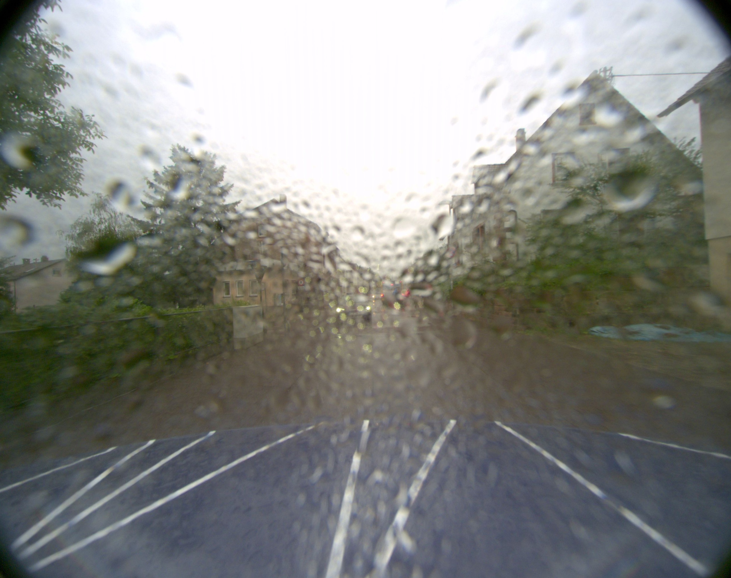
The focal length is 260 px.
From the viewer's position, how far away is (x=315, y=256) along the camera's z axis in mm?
26514

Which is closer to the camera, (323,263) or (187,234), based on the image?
(187,234)

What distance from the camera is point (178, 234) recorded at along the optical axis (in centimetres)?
2117

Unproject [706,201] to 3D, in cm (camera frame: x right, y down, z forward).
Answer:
(945, -252, 714)

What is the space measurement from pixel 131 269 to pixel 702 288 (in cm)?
4422

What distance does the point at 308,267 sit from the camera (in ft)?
87.0

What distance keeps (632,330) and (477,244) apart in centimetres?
1042

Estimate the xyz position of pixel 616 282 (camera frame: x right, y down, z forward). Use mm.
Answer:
(7791, -285, 8006)

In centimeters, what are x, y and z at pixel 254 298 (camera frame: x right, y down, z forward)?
(-939, 54, 2148)

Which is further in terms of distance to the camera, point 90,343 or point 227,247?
point 227,247

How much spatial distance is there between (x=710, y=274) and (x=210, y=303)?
1266 inches

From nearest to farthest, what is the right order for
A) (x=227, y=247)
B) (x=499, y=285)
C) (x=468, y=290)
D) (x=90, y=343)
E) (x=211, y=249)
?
1. (x=90, y=343)
2. (x=499, y=285)
3. (x=468, y=290)
4. (x=211, y=249)
5. (x=227, y=247)

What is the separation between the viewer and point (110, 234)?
3178 cm

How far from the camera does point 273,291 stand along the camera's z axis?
69.6ft

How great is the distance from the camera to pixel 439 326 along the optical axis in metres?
10.7

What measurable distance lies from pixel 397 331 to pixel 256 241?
22161 mm

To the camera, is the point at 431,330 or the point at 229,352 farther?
the point at 431,330

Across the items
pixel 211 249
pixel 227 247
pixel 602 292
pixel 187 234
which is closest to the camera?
pixel 602 292

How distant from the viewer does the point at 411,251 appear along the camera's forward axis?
1675 inches

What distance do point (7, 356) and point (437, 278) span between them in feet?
73.2

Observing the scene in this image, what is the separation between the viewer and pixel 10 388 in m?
2.75

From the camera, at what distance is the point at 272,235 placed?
26683 millimetres

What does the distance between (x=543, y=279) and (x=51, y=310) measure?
5832 cm
